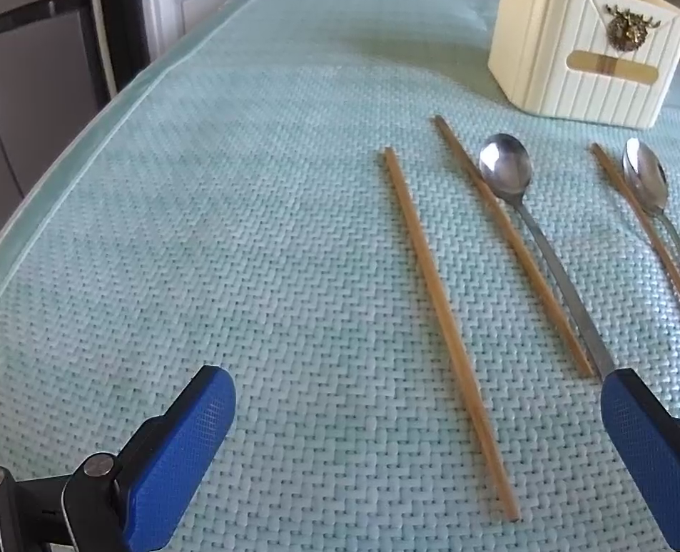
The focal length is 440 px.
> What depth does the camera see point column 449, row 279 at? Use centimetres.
21.1
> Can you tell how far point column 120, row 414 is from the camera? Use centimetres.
16.5
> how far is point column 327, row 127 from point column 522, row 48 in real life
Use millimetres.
176
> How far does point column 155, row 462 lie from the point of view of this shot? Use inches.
3.0
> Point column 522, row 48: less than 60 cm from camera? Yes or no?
Yes.
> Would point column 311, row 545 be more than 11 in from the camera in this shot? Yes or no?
No.
